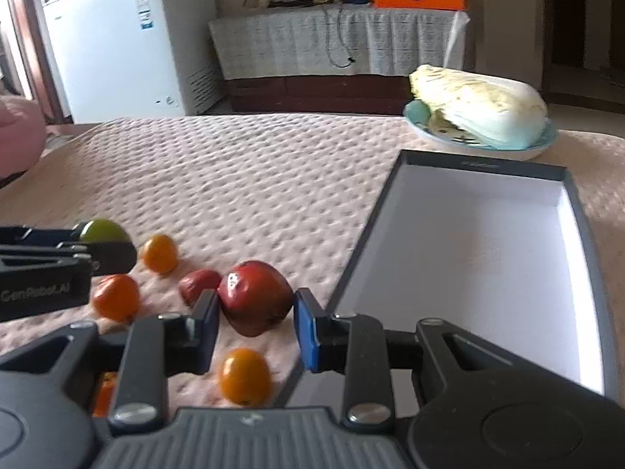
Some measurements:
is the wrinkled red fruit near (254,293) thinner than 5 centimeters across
yes
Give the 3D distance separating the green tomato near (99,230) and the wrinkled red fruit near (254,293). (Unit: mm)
130 millimeters
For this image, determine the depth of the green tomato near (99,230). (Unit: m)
0.228 meters
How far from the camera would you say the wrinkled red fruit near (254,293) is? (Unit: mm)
138 millimeters
